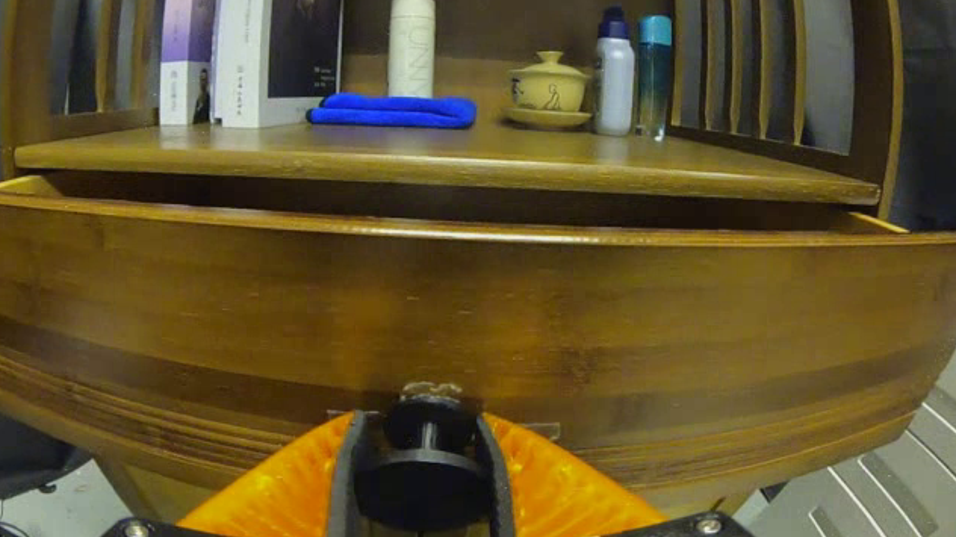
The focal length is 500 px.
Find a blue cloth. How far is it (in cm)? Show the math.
Position in the image: (347, 106)
Edge pixels: (313, 108), (475, 113)
Size in pixels = √((475 - 313)² + (113 - 108)²) = 162 px
True size ≈ 13.3 cm
Depth = focal length · true size / size in pixels = 500 · 13.3 / 162 = 41.0 cm
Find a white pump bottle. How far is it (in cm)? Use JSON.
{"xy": [413, 8], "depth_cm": 41.0}
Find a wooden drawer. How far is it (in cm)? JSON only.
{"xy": [165, 325], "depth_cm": 13.5}
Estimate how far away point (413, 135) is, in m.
0.317
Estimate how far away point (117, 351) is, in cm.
13.9
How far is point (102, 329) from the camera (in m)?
0.138
